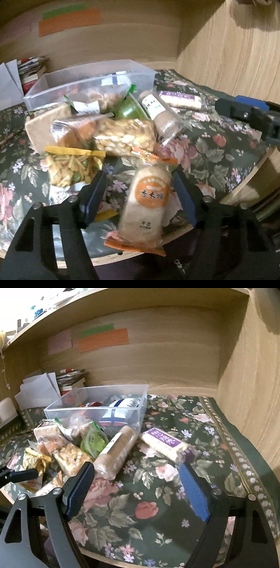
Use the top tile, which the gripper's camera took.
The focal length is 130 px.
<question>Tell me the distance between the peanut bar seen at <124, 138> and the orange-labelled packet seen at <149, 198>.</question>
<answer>It comes to 2.9 in.</answer>
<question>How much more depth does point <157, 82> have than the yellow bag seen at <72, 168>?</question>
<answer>Depth difference is 10.2 in.</answer>
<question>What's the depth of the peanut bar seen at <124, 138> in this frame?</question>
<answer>Roughly 5.9 in.</answer>
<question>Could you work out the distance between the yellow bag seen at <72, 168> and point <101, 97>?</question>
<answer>Somewhere around 4.3 in.</answer>
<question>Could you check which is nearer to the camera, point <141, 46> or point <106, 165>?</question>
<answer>Pretty sure it's point <106, 165>.</answer>
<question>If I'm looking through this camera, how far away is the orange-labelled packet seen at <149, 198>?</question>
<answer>The depth is 4.0 in.</answer>
